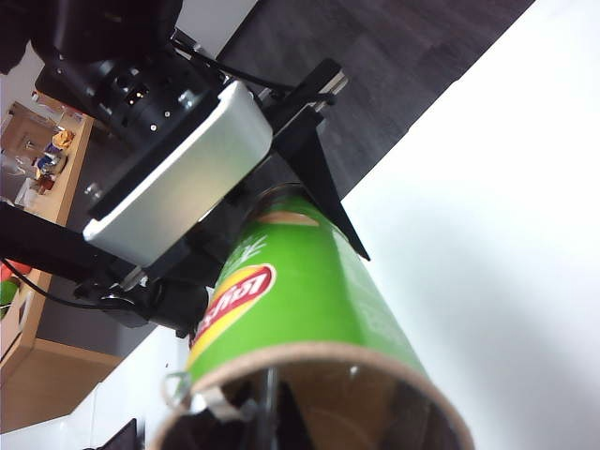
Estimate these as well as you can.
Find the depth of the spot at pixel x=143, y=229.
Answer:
144 millimeters.
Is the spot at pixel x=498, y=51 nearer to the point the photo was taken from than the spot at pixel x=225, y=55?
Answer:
Yes.
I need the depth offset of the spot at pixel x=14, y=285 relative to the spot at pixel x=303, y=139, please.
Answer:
1303 millimeters.
